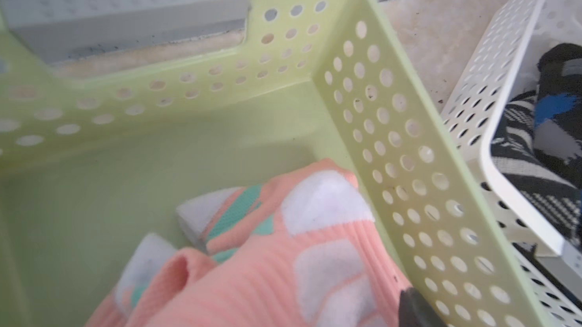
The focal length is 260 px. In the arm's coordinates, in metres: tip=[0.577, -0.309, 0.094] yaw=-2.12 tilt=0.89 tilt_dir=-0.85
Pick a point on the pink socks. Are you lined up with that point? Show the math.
Pink socks: pixel (260, 284)
Spot straight below the gripper: (321, 296)
Error right in the image ≈ -0.023 m
Error up in the image ≈ 0.005 m
Image right, in the arm's axes = (cos(yaw), sin(yaw)) = (cos(-2.12), sin(-2.12)) = (-0.522, -0.853)
Image up, in the arm's axes = (-sin(yaw), cos(yaw)) = (0.853, -0.522)
Move = error right × image right + error up × image up = -0.023 × (-0.522, -0.853) + 0.005 × (0.853, -0.522) = (0.016, 0.017) m
New position = tip + move = (0.577, -0.309) + (0.016, 0.017) = (0.593, -0.292) m
Length of the move = √(0.016² + 0.017²) = 0.023 m
Lined up (within 0.02 m)? 0.023 ≥ 0.02, so no
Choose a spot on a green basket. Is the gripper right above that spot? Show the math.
Green basket: pixel (383, 101)
Spot straight below the gripper: (321, 296)
Error right in the image ≈ 0.043 m
Error up in the image ≈ 0.089 m
Image right, in the arm's axes = (cos(yaw), sin(yaw)) = (cos(-2.12), sin(-2.12)) = (-0.522, -0.853)
Image up, in the arm's axes = (-sin(yaw), cos(yaw)) = (0.853, -0.522)
Move = error right × image right + error up × image up = 0.043 × (-0.522, -0.853) + 0.089 × (0.853, -0.522) = (0.053, -0.083) m
New position = tip + move = (0.577, -0.309) + (0.053, -0.083) = (0.630, -0.392) m
Length of the move = √(0.053² + (-0.083)²) = 0.098 m
Lined up (within 0.02 m)? 0.098 ≥ 0.02, so no
